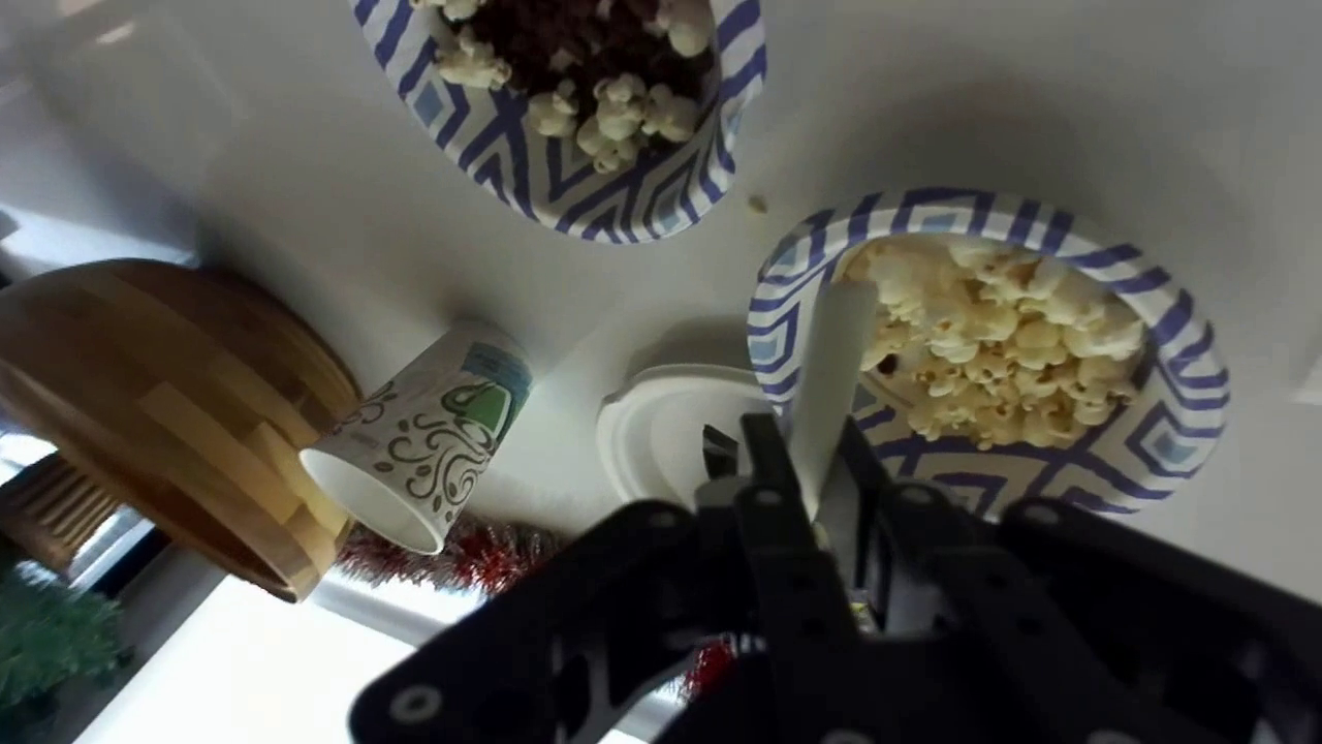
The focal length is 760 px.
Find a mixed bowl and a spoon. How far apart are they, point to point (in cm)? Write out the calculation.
Mixed bowl: pixel (646, 206), depth ≈ 27.4 cm
Spoon: pixel (833, 373), depth ≈ 14.9 cm
Difference across the image ≈ 7.3 cm
Depth difference = 27.4 − 14.9 = 12.5 cm
Total distance = √(difference across the image² + depth difference²) = √(7.3² + 12.5²) = 14.5 cm
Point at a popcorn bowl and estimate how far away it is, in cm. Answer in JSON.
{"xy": [1173, 439], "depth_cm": 24.1}
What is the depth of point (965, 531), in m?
0.12
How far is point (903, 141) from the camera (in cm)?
24.4
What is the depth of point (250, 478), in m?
0.51
